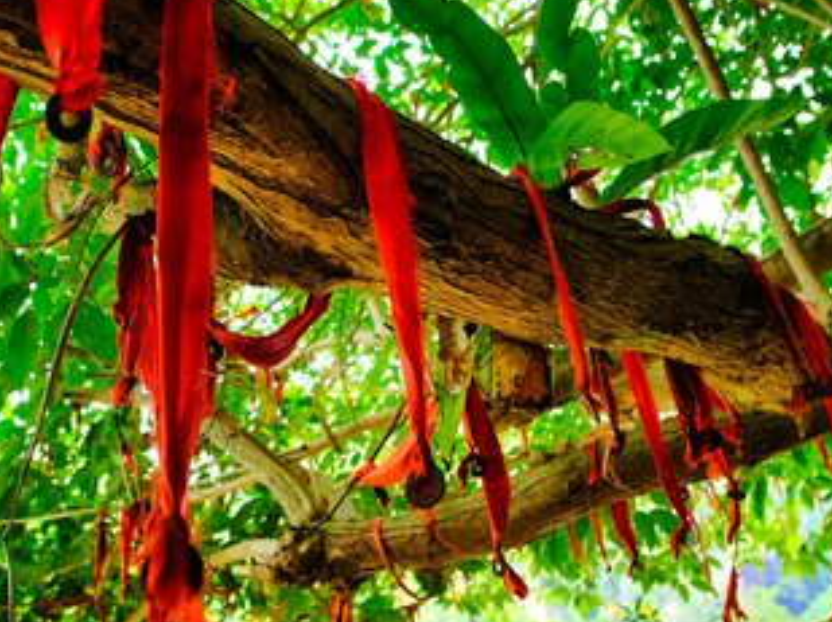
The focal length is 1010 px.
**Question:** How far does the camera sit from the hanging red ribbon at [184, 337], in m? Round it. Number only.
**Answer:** 0.87

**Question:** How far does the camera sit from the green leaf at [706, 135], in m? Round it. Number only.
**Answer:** 1.58

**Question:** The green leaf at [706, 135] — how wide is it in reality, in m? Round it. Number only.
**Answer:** 0.06

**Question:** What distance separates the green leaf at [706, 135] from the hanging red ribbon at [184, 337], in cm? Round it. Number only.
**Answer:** 106

